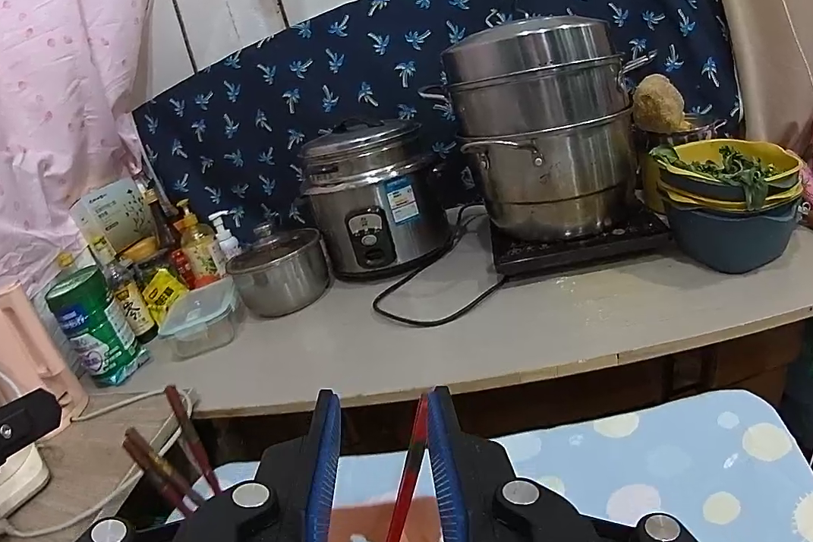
Depth comparison of the small steel pot at [279, 274] and the red chopstick at [410, 459]: the farther is the small steel pot.
The real-world width of the small steel pot at [279, 274] is close to 0.17 meters.
The segment joining the small steel pot at [279, 274] and the steel rice cooker at [368, 174] has a length of 0.23 meters.
